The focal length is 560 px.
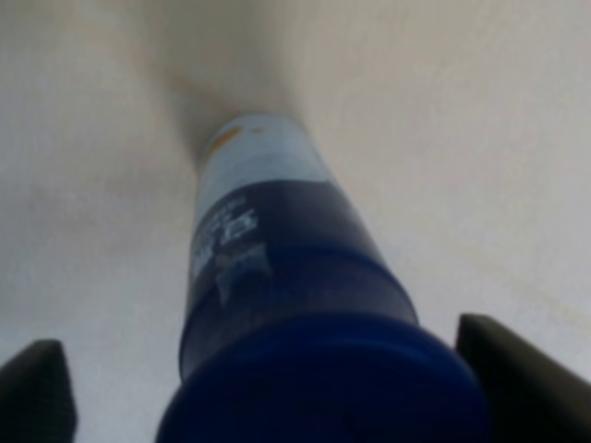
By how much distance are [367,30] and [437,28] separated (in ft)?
0.096

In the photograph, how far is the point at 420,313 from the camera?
0.938 ft

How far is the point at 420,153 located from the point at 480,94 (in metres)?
0.036

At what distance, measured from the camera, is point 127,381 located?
27.5 centimetres

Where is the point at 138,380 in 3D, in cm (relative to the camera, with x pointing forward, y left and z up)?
(27.5, 7.9, -7.1)

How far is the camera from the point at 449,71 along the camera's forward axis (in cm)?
24.4

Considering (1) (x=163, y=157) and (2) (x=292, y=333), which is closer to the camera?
(2) (x=292, y=333)

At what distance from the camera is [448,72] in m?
0.244

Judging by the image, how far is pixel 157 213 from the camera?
247 millimetres

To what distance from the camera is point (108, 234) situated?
9.75 inches

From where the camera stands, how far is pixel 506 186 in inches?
10.54

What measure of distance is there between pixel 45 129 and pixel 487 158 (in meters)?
0.190

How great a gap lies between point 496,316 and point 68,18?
0.780 ft

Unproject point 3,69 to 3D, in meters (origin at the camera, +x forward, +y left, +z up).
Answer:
(0.218, 0.114, 0.063)

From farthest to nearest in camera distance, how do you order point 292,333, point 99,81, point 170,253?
point 170,253
point 99,81
point 292,333

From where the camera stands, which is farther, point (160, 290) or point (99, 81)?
point (160, 290)

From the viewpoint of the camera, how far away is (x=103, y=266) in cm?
25.2

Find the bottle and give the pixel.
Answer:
(269, 269)
